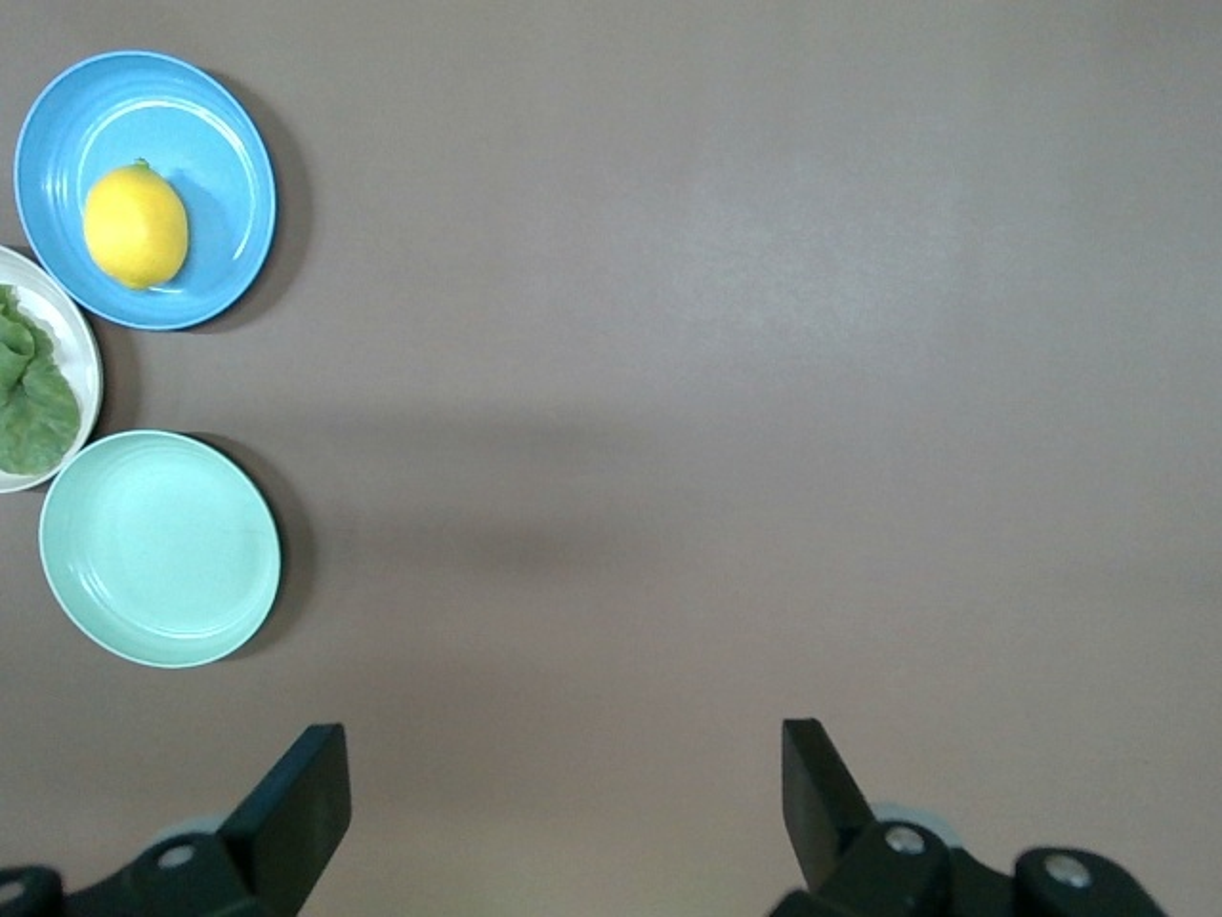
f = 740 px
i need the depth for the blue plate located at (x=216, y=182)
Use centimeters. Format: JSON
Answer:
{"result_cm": 55.9}
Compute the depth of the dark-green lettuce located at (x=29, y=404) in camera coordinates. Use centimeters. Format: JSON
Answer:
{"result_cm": 57.9}
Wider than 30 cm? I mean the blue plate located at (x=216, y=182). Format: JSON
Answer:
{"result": false}
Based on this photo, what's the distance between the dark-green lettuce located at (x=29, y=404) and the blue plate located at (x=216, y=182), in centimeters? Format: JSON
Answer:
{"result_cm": 23.2}
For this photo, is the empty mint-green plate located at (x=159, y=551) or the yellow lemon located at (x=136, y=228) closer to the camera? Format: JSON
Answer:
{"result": "yellow lemon"}
